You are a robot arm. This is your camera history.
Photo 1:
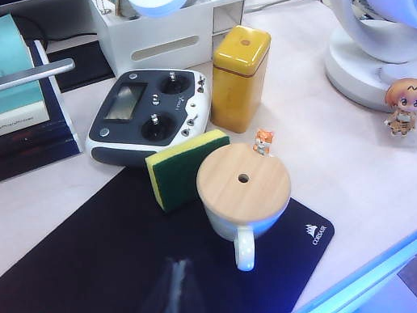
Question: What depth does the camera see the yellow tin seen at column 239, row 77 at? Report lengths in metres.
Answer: That's 0.483 meters.

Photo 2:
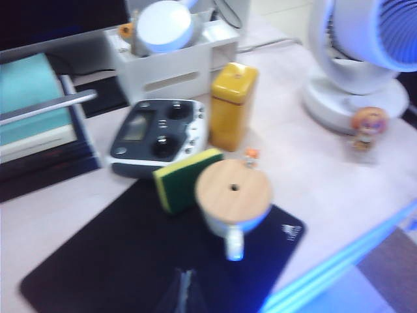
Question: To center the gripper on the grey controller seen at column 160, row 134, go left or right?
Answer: Left.

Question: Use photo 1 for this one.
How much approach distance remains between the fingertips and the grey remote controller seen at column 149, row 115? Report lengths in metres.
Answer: 0.381 meters ahead.

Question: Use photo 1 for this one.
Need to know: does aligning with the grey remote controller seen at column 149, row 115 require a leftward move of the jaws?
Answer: yes

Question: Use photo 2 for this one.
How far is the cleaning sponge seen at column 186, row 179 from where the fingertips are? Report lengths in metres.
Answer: Something like 0.345 meters.

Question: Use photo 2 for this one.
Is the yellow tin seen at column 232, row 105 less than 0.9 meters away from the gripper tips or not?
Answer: yes

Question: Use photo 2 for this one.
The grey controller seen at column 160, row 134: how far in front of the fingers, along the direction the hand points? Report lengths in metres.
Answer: That'd be 0.393 meters.

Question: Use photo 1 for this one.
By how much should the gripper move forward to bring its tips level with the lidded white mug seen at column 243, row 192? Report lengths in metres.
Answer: About 0.243 meters, forward only.

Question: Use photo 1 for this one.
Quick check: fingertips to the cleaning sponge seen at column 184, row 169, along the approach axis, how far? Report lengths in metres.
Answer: It's 0.294 meters.

